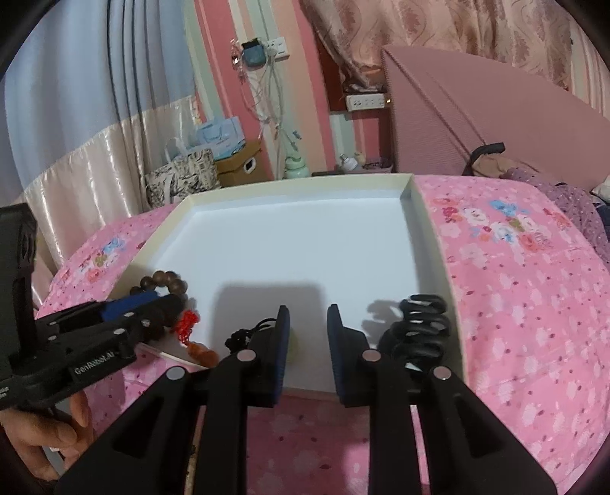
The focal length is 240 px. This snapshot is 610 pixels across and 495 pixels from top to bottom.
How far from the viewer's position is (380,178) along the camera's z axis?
0.873 feet

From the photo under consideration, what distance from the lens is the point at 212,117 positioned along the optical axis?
85.5cm

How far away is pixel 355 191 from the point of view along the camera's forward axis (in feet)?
0.93

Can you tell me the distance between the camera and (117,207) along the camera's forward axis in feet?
1.61

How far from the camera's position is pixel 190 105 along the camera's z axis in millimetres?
799

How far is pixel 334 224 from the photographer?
10.30 inches

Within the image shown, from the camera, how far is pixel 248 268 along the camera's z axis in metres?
0.23

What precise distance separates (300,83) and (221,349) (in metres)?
0.92

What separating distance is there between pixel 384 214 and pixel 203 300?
0.21 metres

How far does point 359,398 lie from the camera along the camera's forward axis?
0.06 meters

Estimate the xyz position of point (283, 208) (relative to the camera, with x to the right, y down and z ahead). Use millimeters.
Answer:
(-29, -54, 303)

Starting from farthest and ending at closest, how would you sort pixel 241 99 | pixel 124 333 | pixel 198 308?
pixel 241 99, pixel 198 308, pixel 124 333

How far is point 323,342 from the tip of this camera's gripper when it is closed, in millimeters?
45

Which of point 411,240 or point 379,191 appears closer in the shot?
point 411,240

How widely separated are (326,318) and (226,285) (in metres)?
0.11

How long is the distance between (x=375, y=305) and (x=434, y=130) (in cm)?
78.1

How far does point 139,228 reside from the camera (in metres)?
0.36

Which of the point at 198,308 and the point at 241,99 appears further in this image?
the point at 241,99

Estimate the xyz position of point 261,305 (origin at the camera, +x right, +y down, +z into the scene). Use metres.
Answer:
(-0.038, 0.048, 0.196)

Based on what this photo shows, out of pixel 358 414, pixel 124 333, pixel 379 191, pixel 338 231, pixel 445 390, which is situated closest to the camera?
pixel 445 390

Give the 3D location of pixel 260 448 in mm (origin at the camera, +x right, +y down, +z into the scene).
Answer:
(-29, 126, 107)

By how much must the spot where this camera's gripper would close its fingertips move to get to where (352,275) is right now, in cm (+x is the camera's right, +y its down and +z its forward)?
(4.0, -1.4, 7.4)

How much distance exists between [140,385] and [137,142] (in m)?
0.69

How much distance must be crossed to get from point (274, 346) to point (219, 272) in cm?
17.3

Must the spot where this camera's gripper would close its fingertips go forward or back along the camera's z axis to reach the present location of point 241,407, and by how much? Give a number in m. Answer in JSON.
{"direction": "back", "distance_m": 0.076}

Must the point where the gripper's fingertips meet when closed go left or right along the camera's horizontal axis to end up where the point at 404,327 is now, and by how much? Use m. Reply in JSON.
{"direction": "right", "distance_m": 0.053}

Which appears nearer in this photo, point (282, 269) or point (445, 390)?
point (445, 390)
